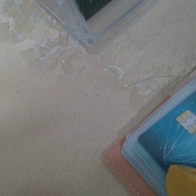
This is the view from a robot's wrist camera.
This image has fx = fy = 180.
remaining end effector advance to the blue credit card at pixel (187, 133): 1.2 centimeters
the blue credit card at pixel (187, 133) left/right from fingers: Right: 6.0 centimeters
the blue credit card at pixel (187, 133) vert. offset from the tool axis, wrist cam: Up: 1.8 centimeters
